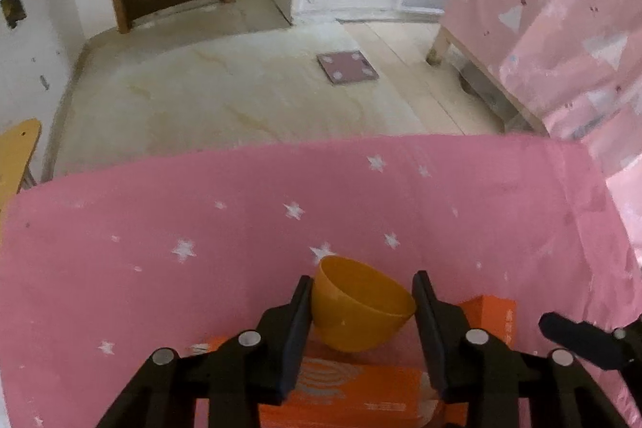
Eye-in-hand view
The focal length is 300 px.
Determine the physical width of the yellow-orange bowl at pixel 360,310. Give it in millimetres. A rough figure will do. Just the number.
35
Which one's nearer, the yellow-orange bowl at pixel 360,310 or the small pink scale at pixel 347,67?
yellow-orange bowl
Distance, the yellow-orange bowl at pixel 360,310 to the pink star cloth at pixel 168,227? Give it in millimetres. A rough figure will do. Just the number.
116
